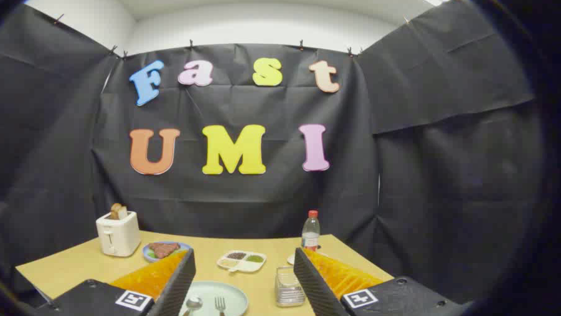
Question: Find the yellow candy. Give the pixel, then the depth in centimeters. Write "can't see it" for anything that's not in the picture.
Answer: can't see it

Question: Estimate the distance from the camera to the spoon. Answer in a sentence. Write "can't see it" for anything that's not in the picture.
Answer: From where the picture was taken, the spoon is about 30.4 centimeters away.

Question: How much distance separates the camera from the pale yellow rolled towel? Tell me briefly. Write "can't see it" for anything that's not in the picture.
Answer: can't see it

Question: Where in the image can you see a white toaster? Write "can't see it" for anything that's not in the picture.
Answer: (x=118, y=233)

